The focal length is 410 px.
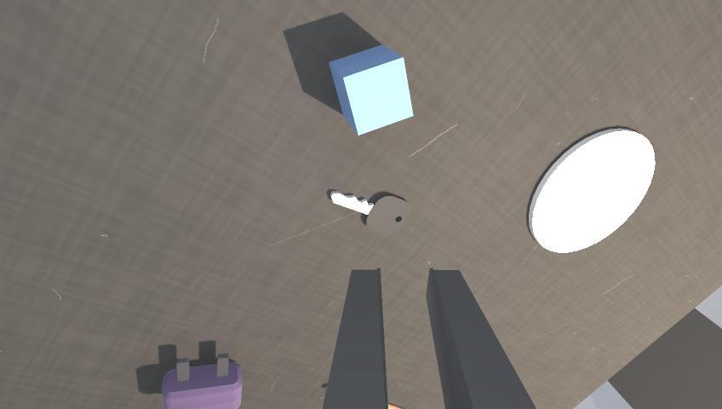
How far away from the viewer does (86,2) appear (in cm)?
14.6

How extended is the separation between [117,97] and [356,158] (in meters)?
0.11

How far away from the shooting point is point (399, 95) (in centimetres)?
17.1

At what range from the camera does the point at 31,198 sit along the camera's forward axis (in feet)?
0.57

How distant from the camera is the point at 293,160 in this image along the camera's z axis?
20.1cm

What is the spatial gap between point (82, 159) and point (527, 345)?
0.35m

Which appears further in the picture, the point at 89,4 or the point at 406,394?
the point at 406,394

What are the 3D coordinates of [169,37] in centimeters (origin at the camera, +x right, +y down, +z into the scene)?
(-7.5, -6.5, 15.9)

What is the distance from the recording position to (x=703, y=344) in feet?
5.57

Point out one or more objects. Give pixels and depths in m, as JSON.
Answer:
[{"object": "block", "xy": [372, 89], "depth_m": 0.166}, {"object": "coaster", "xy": [591, 190], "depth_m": 0.270}, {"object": "plug", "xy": [203, 385], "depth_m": 0.241}, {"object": "key", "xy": [377, 210], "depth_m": 0.228}]

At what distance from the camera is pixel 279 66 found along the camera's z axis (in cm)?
17.6

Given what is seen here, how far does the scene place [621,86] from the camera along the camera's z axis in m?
0.24

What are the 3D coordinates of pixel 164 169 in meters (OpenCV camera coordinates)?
(-0.089, -0.016, 0.185)

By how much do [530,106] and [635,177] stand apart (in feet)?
0.36

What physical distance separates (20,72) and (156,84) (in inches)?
1.79

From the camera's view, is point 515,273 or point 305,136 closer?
point 305,136

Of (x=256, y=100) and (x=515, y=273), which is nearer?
(x=256, y=100)

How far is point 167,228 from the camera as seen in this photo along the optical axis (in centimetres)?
20.0
